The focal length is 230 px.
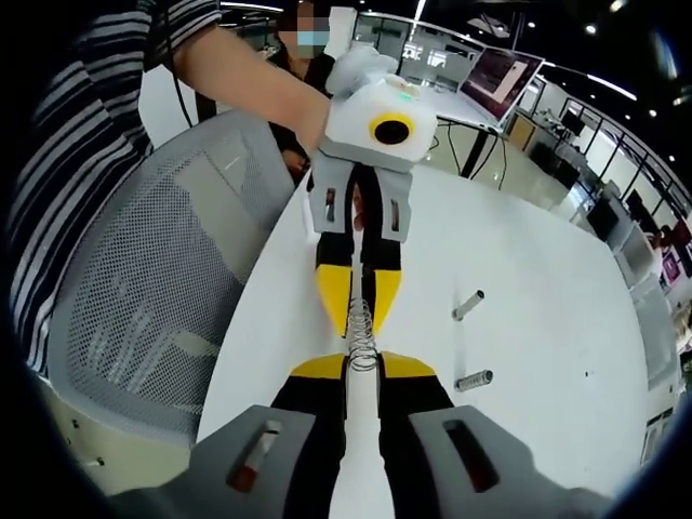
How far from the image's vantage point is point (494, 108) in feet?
1.34

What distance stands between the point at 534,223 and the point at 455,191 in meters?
0.25

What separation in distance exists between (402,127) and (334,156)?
0.195ft

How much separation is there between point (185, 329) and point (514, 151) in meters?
4.95

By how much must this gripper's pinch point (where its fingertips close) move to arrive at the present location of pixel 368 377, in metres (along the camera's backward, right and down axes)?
(-0.087, 0.009, 0.065)

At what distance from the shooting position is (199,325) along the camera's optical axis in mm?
212

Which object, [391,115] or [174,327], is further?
[174,327]

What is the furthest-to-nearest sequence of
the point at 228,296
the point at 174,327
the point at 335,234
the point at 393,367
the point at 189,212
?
the point at 228,296
the point at 189,212
the point at 174,327
the point at 335,234
the point at 393,367

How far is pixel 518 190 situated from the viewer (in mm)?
2303

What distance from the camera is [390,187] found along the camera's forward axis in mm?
171

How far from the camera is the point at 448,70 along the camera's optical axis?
322.5cm

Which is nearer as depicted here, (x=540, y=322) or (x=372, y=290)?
(x=372, y=290)

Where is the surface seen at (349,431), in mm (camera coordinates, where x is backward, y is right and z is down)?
(-173, -5, 172)

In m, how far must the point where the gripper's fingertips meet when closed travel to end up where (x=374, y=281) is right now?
0.06

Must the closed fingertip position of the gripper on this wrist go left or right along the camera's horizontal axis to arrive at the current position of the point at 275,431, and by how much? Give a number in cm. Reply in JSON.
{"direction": "left", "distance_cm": 2.8}

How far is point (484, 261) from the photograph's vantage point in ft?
1.12

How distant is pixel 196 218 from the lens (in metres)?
0.22

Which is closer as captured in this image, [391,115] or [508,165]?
[391,115]

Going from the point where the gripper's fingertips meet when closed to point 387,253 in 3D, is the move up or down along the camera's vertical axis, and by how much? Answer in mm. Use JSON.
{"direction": "up", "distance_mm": 63}

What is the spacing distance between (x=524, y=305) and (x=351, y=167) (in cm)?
34.3

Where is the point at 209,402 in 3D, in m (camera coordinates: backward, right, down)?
(-0.164, -0.152, 0.153)

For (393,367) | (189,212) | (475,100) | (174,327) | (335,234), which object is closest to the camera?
(393,367)

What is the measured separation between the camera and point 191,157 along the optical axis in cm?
19.8

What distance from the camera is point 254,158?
0.969 ft

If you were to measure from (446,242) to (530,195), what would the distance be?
3.05m

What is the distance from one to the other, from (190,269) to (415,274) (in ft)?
0.93

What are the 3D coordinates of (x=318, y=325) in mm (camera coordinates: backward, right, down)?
(-243, -41, 78)
